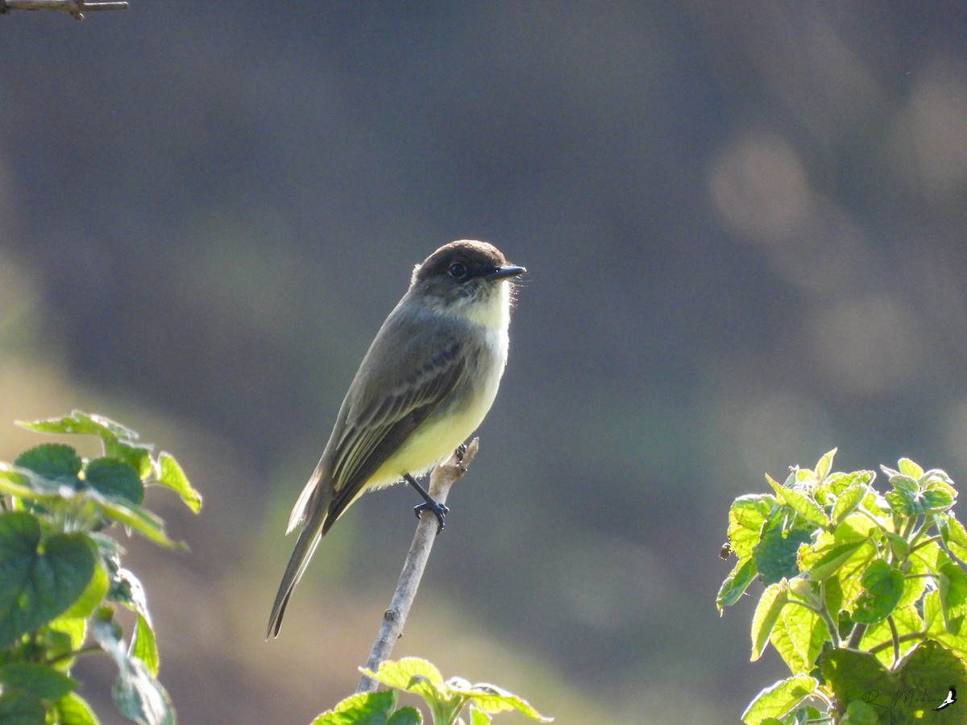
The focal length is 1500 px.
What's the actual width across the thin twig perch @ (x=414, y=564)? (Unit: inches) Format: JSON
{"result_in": 0.3}
